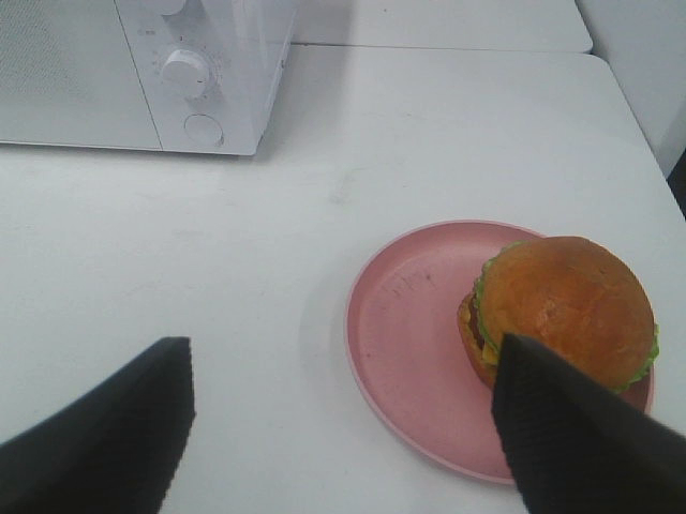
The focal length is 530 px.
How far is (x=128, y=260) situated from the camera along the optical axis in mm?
457

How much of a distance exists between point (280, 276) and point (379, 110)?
0.838 feet

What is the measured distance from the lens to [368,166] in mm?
541

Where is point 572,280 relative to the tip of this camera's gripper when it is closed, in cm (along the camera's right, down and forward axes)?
(12.8, -0.7, 17.9)

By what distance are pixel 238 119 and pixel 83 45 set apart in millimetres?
138

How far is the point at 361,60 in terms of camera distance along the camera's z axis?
677 millimetres

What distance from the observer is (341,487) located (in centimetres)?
33.4

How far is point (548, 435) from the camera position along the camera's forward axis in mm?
95

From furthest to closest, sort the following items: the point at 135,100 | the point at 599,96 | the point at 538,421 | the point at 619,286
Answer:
the point at 599,96 > the point at 135,100 > the point at 619,286 > the point at 538,421

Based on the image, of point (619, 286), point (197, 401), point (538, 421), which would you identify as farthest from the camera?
point (197, 401)

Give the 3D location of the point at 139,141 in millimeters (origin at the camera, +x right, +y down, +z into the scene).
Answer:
(-198, -92, 524)

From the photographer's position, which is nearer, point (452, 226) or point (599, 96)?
point (452, 226)

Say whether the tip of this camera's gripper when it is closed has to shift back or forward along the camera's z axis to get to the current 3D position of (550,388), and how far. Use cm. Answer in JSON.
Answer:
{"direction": "back", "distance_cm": 2.6}

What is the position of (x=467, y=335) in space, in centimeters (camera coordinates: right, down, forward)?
(8.7, 7.0, 37.6)

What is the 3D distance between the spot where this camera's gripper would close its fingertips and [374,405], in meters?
0.25

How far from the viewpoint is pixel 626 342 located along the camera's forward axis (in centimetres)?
28.2

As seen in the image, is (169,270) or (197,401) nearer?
(197,401)

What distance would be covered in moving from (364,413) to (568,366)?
28.3 cm

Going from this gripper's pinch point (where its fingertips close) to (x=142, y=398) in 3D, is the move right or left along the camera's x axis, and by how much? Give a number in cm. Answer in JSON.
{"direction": "left", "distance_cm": 3.5}

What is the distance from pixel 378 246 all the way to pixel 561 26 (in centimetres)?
47.7

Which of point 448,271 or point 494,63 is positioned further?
point 494,63

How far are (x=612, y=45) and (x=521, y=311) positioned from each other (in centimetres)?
50.4

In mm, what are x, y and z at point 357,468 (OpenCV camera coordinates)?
(9, 147, 341)

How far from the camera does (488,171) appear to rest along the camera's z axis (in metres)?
0.54

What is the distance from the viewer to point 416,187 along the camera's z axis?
519 millimetres

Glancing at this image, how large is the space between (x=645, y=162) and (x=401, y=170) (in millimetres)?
247

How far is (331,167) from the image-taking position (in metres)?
0.54
